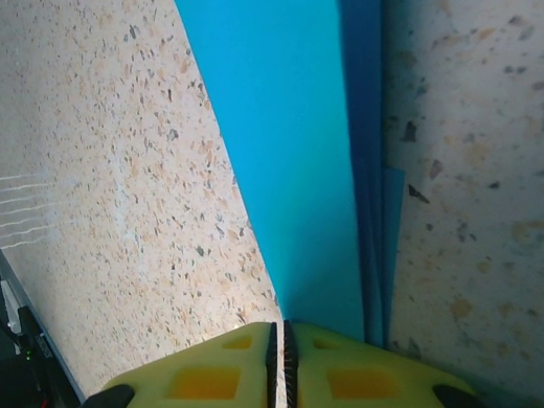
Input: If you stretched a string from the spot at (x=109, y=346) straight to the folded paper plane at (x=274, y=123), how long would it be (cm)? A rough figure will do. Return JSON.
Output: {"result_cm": 21}
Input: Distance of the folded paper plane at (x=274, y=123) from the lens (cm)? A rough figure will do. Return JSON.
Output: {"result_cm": 8}
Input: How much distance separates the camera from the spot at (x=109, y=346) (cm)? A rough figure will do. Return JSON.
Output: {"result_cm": 24}
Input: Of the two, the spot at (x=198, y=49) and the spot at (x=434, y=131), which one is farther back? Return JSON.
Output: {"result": "spot at (x=198, y=49)"}
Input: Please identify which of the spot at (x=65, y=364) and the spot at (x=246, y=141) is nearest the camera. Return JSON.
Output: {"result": "spot at (x=246, y=141)"}
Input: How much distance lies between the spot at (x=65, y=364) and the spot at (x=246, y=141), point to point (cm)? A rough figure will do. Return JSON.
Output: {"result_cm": 37}
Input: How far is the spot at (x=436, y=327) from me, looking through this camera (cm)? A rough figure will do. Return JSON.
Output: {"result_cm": 7}
